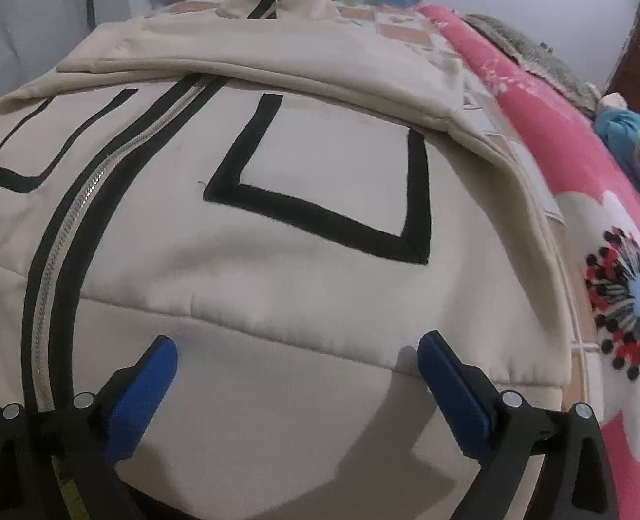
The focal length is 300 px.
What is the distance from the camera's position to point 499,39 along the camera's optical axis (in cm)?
49.5

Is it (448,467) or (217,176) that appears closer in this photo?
(448,467)

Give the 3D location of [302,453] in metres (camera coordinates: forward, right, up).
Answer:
(0.093, -0.005, -0.070)

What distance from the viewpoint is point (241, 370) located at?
0.342ft

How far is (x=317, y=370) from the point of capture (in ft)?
0.361

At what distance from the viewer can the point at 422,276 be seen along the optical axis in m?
0.142

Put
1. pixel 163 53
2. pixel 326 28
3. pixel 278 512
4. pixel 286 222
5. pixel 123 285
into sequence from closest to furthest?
pixel 278 512, pixel 123 285, pixel 286 222, pixel 163 53, pixel 326 28

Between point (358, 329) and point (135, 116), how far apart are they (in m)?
0.198

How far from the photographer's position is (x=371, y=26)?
43.0 centimetres

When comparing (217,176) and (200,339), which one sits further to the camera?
(217,176)

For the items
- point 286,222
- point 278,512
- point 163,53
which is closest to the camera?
point 278,512

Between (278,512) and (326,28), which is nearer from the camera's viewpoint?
(278,512)

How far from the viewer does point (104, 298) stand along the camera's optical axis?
0.349 feet

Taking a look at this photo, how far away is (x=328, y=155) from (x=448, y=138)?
0.117m

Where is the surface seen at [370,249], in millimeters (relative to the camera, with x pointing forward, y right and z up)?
(145, 24, 5)

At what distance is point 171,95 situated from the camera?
7.46 inches

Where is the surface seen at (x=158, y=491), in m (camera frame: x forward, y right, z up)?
(0.074, -0.056, -0.085)

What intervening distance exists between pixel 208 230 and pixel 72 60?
1.001 ft

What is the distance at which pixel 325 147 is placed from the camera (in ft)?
0.582

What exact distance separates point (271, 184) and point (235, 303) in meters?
0.068

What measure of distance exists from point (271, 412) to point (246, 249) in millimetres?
69

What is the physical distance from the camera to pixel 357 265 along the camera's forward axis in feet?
0.455

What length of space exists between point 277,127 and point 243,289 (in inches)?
4.50
